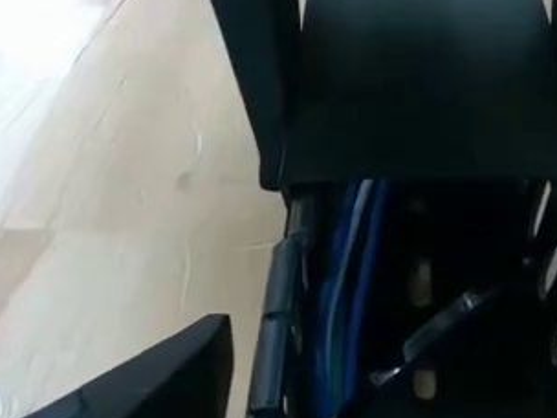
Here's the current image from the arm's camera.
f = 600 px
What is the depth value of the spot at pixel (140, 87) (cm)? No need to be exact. 19 cm
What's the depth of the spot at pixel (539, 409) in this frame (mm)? 107 mm
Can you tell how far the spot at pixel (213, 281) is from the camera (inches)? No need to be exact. 6 in
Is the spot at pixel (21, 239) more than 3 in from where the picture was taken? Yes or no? yes
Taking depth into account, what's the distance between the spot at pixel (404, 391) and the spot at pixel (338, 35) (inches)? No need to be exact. 3 in
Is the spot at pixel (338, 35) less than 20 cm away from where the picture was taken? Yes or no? yes
